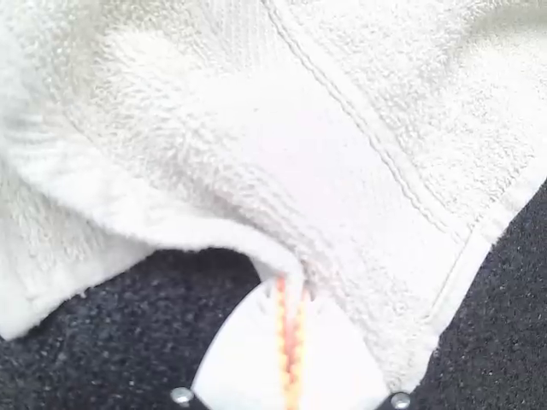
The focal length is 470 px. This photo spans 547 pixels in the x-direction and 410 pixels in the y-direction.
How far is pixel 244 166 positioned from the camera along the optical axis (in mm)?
111

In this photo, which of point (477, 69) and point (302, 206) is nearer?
point (302, 206)

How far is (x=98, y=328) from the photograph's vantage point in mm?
98

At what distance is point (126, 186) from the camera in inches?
4.02

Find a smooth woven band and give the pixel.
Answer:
[317, 171]

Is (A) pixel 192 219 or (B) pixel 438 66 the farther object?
(B) pixel 438 66

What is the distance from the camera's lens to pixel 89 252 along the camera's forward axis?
0.317 ft

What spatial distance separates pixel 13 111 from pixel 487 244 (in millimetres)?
139

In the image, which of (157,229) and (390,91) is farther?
(390,91)

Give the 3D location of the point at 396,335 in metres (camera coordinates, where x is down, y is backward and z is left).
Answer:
(0.032, -0.118, -0.026)

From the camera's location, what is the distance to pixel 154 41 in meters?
0.106

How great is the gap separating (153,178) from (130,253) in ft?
0.061

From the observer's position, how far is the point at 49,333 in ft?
0.307

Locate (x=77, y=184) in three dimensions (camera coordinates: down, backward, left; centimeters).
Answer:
(-0.6, -9.6, 5.0)

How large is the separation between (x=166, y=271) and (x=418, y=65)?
9.2 centimetres

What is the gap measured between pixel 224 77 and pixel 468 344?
10.4 centimetres

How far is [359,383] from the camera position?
101 mm

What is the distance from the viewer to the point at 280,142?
11.8 centimetres
